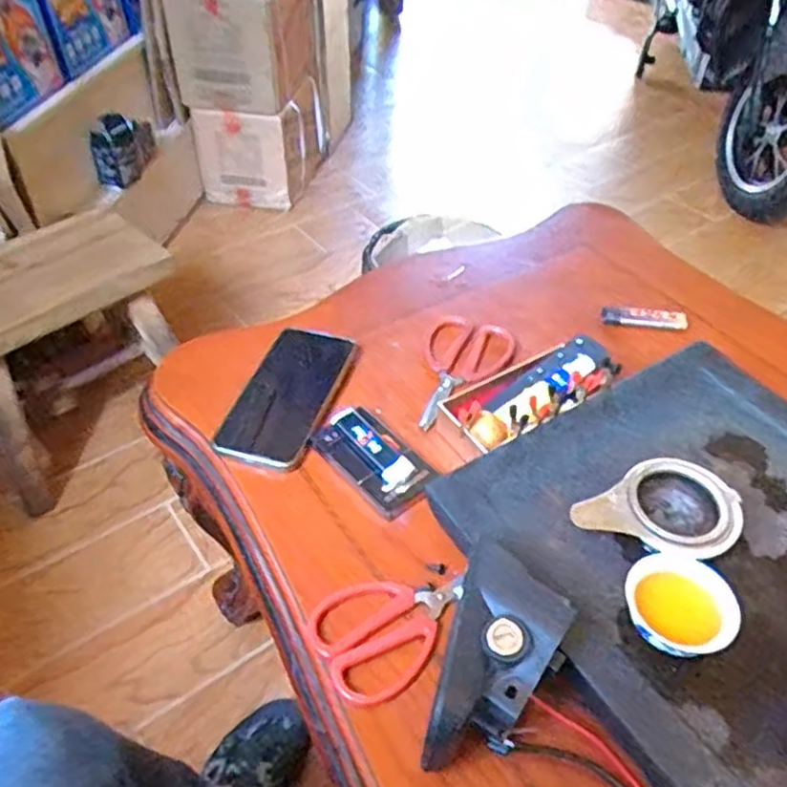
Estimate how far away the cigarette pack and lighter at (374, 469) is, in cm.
59.1
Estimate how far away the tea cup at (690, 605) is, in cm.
43.6
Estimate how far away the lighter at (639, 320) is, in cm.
71.2
